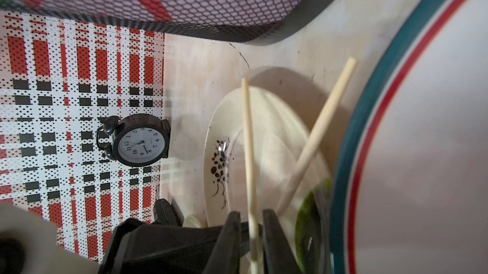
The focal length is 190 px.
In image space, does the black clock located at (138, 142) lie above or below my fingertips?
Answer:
The black clock located at (138, 142) appears above the fingertips in the picture.
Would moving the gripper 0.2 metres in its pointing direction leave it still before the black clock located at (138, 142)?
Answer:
Yes.
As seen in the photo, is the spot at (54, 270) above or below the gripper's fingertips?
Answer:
The spot at (54, 270) appears below the gripper's fingertips in the photo.
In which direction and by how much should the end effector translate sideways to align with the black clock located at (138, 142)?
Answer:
The lateral move that lines the hand up with the black clock located at (138, 142) is 234 millimetres left.
